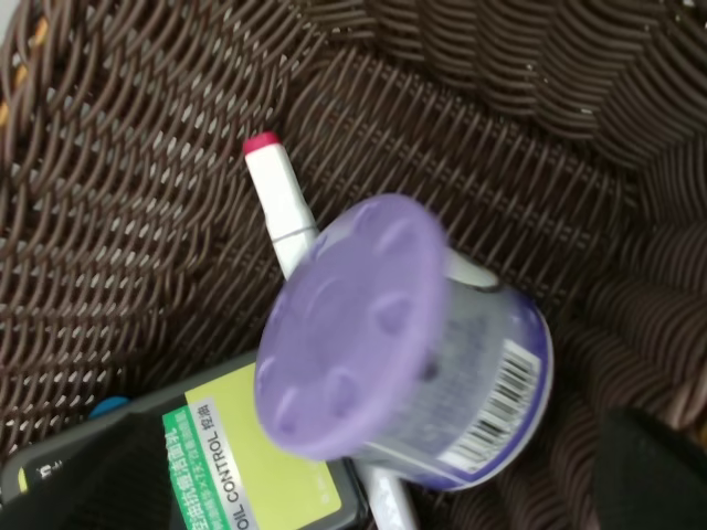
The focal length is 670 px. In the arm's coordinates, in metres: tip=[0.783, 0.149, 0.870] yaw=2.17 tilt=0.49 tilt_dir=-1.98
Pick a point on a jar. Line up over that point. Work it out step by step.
Jar: at (464, 387)
Spot straight below the gripper: (395, 414)
Error right in the picture ≈ 0.013 m
Error up in the picture ≈ 0.005 m
Picture right, in the arm's axes = (cos(yaw), sin(yaw)) = (cos(2.17), sin(2.17)) = (-0.564, 0.826)
Picture up, in the arm's axes = (-sin(yaw), cos(yaw)) = (-0.826, -0.564)
Move = error right × picture right + error up × picture up = 0.013 × (-0.564, 0.826) + 0.005 × (-0.826, -0.564) = (-0.011, 0.008) m
New position = tip + move = (0.783, 0.149) + (-0.011, 0.008) = (0.772, 0.157) m
Distance to move = √((-0.011)² + 0.008²) = 0.014 m
Lined up to begin with (within 0.02 m)? 0.014 < 0.02, so yes
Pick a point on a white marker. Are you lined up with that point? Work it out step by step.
White marker: at (282, 215)
Spot straight below the gripper: (395, 414)
Error right in the picture ≈ -0.052 m
Error up in the picture ≈ 0.048 m
Picture right, in the arm's axes = (cos(yaw), sin(yaw)) = (cos(2.17), sin(2.17)) = (-0.564, 0.826)
Picture up, in the arm's axes = (-sin(yaw), cos(yaw)) = (-0.826, -0.564)
Move = error right × picture right + error up × picture up = -0.052 × (-0.564, 0.826) + 0.048 × (-0.826, -0.564) = (-0.010, -0.070) m
New position = tip + move = (0.783, 0.149) + (-0.010, -0.070) = (0.773, 0.079) m
Distance to move = √((-0.010)² + (-0.070)²) = 0.071 m
Lined up (within 0.02 m)? 0.071 ≥ 0.02, so no
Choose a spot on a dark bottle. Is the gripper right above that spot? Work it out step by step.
Dark bottle: at (238, 465)
Spot straight below the gripper: (395, 414)
Error right in the picture ≈ -0.053 m
Error up in the picture ≈ -0.024 m
Picture right, in the arm's axes = (cos(yaw), sin(yaw)) = (cos(2.17), sin(2.17)) = (-0.564, 0.826)
Picture up, in the arm's axes = (-sin(yaw), cos(yaw)) = (-0.826, -0.564)
Move = error right × picture right + error up × picture up = -0.053 × (-0.564, 0.826) + (-0.024) × (-0.826, -0.564) = (0.050, -0.030) m
New position = tip + move = (0.783, 0.149) + (0.050, -0.030) = (0.833, 0.119) m
Distance to move = √(0.050² + (-0.030)²) = 0.058 m
Lined up (within 0.02 m)? 0.058 ≥ 0.02, so no
